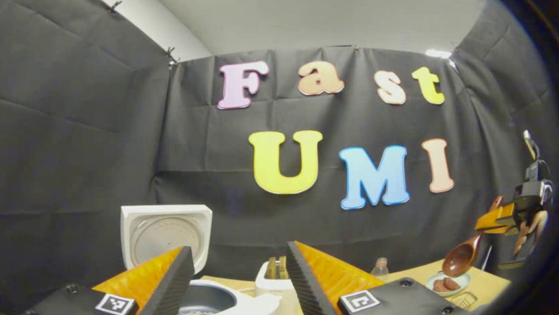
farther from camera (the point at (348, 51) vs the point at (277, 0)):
The point at (277, 0)
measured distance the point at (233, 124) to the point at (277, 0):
2107 millimetres
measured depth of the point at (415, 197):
923 millimetres
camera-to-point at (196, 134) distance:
1132 millimetres
